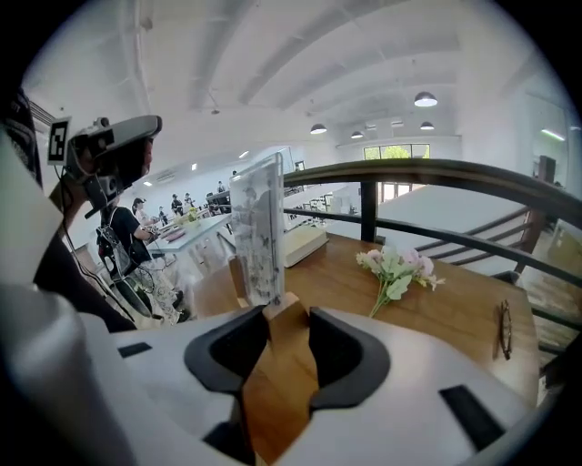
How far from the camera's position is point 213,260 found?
7.457ft

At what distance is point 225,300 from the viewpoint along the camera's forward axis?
38.0 cm

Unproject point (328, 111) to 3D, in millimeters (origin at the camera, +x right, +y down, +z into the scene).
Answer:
(1453, -4929, 4152)

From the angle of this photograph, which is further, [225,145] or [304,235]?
[225,145]

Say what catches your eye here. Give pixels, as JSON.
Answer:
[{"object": "upright clear card holder", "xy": [258, 238]}]

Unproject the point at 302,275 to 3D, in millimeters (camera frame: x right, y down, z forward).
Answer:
(34, 114, 413)

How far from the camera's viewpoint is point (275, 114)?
3.86 meters

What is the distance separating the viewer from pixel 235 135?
3552 mm

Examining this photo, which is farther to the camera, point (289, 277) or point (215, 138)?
point (215, 138)

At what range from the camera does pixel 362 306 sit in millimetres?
271

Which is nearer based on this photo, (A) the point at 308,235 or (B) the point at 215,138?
(A) the point at 308,235

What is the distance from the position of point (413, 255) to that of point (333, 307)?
23.4 centimetres

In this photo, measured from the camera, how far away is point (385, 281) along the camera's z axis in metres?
0.29

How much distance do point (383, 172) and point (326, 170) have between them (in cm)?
23.9

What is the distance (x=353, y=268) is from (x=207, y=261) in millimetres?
2546

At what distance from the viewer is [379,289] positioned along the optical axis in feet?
0.94

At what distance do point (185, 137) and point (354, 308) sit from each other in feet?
16.20

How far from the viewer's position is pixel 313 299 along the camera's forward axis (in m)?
0.32
